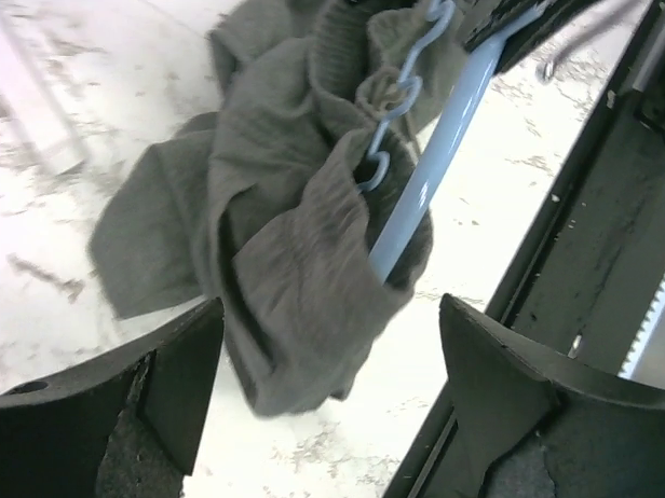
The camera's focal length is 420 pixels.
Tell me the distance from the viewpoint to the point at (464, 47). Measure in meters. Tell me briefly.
It's roughly 0.162 meters from the lens.
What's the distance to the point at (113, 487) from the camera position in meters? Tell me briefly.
About 0.077 meters.
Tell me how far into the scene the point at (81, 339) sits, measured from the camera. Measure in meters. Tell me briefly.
Maybe 0.342 meters.
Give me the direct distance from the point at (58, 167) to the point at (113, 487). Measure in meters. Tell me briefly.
Close to 0.321 meters.
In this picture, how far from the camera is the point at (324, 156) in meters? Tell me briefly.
It's 0.307 meters away.
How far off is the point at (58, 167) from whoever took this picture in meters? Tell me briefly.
0.326 meters.
